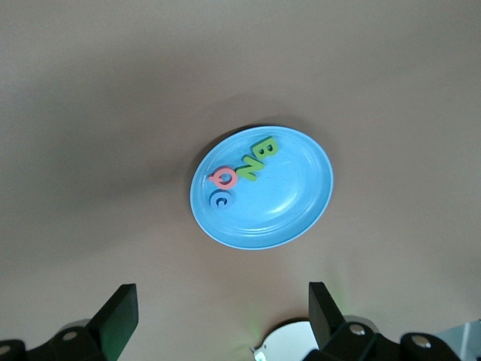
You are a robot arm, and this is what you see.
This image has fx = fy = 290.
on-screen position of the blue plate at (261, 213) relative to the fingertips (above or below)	above
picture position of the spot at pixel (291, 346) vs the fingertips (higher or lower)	lower
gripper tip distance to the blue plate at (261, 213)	27.7 centimeters
